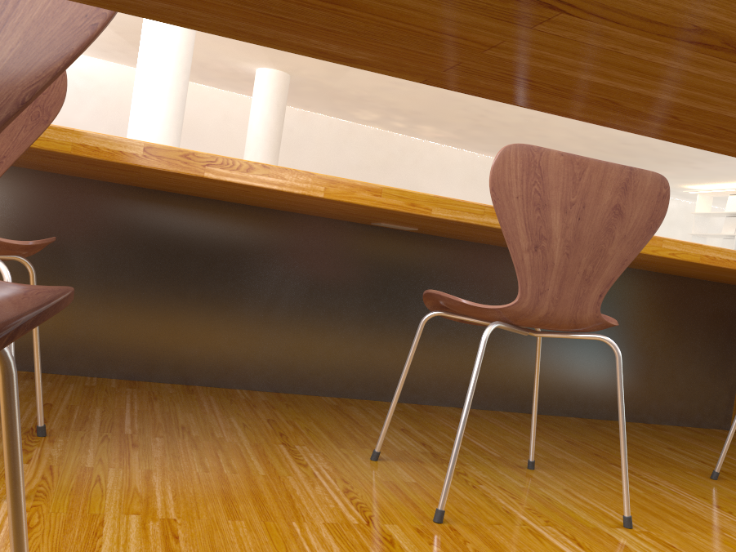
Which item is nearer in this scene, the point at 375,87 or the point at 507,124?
the point at 375,87

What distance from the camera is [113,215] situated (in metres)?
2.05

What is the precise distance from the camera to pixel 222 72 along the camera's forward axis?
9325 millimetres

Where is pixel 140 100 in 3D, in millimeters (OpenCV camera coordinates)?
(-1835, -1416, 5846)

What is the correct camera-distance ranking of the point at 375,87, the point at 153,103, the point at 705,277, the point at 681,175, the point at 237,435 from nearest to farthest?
the point at 237,435
the point at 705,277
the point at 153,103
the point at 375,87
the point at 681,175

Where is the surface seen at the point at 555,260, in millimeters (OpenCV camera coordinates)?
(351, -30, 1355)

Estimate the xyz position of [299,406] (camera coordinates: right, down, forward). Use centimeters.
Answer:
(-20, 38, 209)

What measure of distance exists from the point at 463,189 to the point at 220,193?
9968 millimetres

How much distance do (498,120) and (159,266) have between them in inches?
316

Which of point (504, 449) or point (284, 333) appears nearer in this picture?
point (504, 449)

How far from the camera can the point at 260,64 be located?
28.5 feet

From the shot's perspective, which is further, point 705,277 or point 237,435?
point 705,277

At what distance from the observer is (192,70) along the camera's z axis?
951 centimetres

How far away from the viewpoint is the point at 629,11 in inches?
11.5

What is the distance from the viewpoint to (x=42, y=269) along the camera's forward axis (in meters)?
2.01

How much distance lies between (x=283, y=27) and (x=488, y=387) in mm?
2192

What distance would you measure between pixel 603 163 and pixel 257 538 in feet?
2.91

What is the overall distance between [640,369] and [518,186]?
5.27 feet

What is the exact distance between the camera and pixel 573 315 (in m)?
1.40

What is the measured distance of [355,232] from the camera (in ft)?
7.48

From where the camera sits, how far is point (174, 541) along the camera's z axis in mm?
1047

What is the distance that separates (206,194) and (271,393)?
25.3 inches

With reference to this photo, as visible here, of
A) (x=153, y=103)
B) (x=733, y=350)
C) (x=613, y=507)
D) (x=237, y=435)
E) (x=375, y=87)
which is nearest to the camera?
(x=613, y=507)
